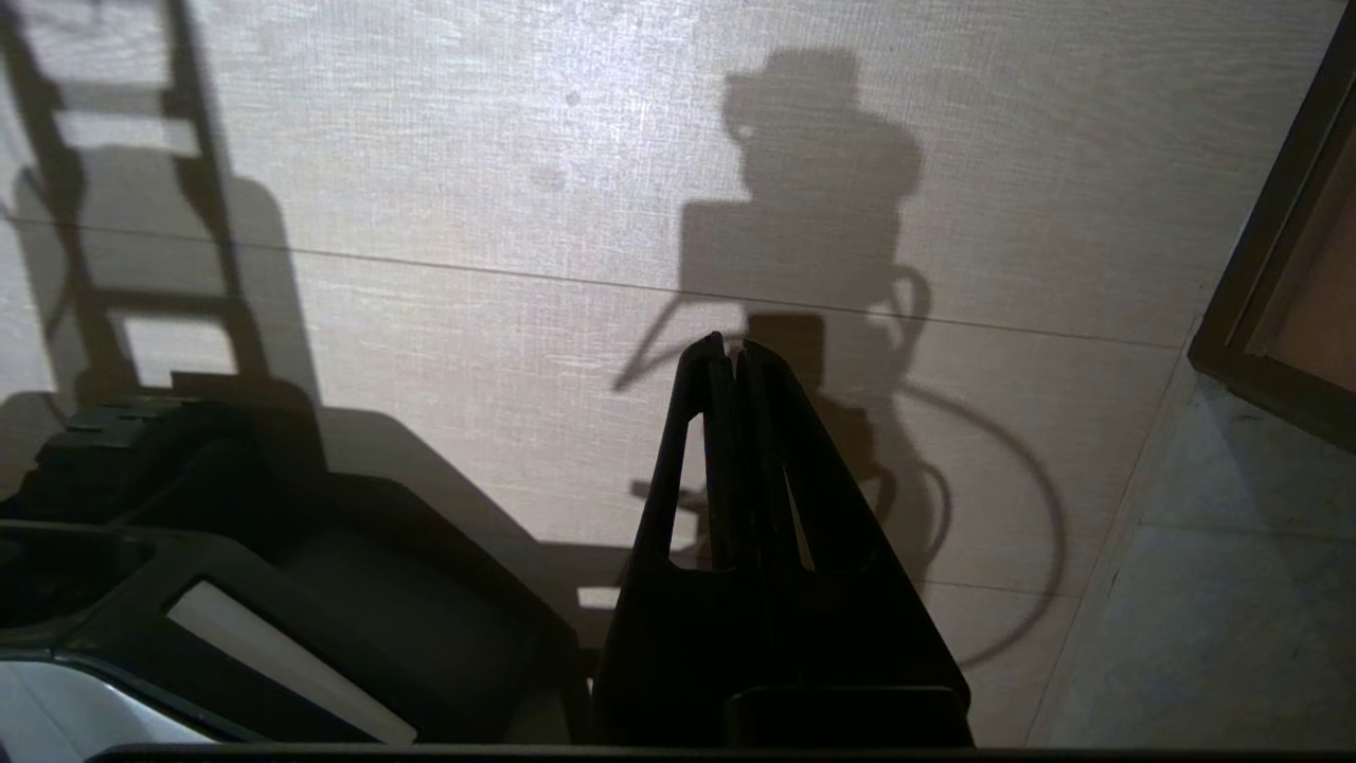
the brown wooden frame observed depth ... 382 mm
